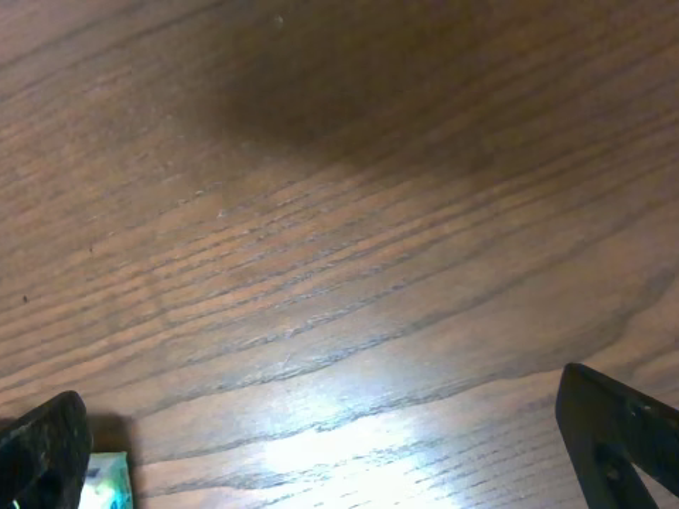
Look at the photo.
- distance point [180, 53] to point [365, 464] (centimeters): 18.5
- range point [252, 461] to point [395, 235] (centimeters): 11.3
- distance camera to point [395, 235] (centimeters): 18.4
- camera depth of point [50, 289] (centimeters): 18.8
- range to point [180, 53] (centimeters): 17.9
